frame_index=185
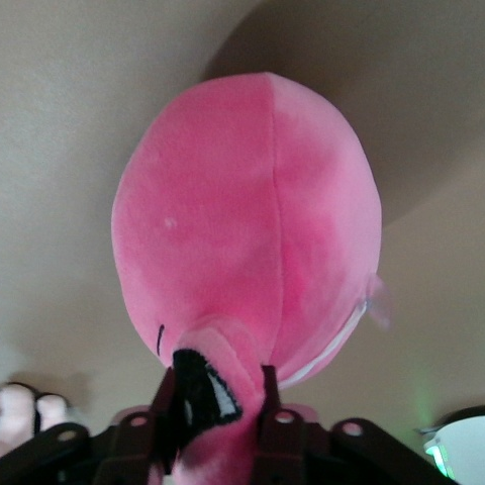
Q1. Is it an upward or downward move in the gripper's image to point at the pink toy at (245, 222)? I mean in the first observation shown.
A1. It has to go up to point at the pink toy at (245, 222).

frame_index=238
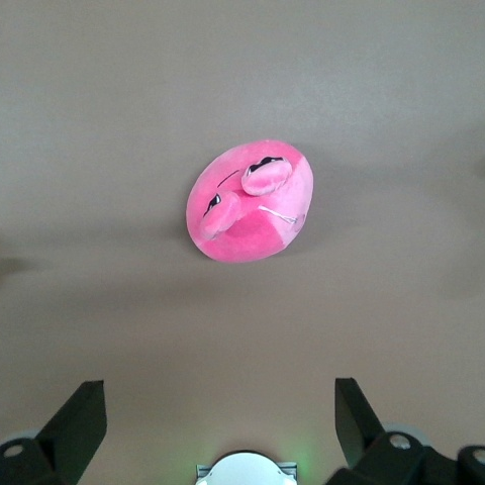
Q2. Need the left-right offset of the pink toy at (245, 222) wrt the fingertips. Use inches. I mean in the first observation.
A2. It comes to 0.4 in to the right.

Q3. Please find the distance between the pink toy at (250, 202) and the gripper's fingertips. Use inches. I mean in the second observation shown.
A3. My estimate: 12.4 in.

